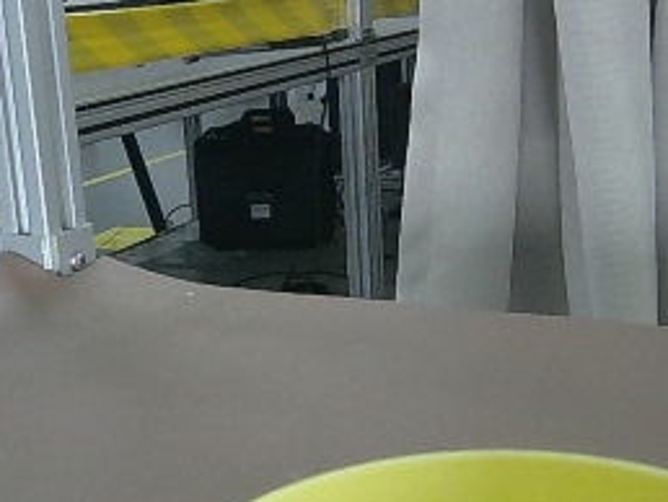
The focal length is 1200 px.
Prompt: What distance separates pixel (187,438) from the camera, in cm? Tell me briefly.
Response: About 39.0 cm from the camera.

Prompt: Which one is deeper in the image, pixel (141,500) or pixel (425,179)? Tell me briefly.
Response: Farther: pixel (425,179)

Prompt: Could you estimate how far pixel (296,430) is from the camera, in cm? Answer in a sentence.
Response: I'd estimate 39.0 cm.

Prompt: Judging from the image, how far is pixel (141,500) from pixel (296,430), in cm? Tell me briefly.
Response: Around 6.2 cm, point to point.

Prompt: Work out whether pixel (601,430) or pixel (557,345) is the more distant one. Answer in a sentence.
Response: The farther one is pixel (557,345).

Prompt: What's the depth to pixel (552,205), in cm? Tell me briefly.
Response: Roughly 101.2 cm from the viewpoint.

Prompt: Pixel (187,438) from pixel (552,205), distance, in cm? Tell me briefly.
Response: Straight line: 67.1 cm.

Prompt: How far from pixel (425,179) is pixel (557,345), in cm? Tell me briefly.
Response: ~56.5 cm

